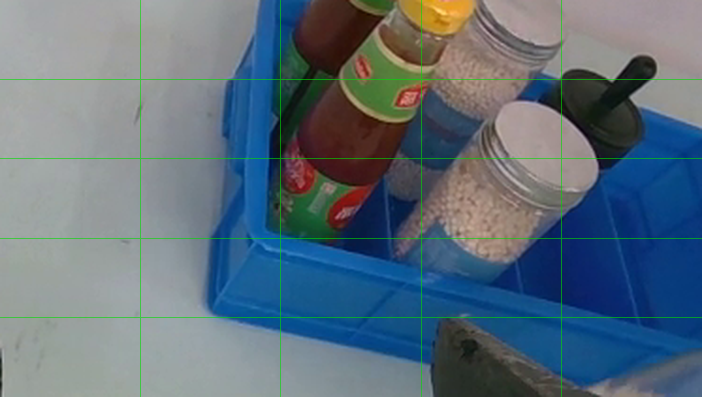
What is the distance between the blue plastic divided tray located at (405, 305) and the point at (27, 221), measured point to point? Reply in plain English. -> distance from the blue plastic divided tray located at (405, 305) to the point at (27, 221) is roughly 212 millimetres
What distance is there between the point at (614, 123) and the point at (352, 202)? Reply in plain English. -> Measured point to point, the point at (614, 123) and the point at (352, 202) are 182 millimetres apart.
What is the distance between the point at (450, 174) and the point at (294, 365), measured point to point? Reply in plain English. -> The Euclidean distance from the point at (450, 174) to the point at (294, 365) measures 137 millimetres.
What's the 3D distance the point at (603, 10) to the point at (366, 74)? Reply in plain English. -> Measured point to point, the point at (603, 10) and the point at (366, 74) are 480 millimetres apart.
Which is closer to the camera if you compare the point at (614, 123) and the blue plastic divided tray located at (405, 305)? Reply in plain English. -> Between the blue plastic divided tray located at (405, 305) and the point at (614, 123), the nearer to the camera turns out to be the blue plastic divided tray located at (405, 305).
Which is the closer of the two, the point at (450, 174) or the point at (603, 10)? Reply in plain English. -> Comparing how far the point at (450, 174) and the point at (603, 10) are from the camera, the nearer is the point at (450, 174).
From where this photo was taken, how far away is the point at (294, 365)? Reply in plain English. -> The point at (294, 365) appears at a camera distance of 452 millimetres.
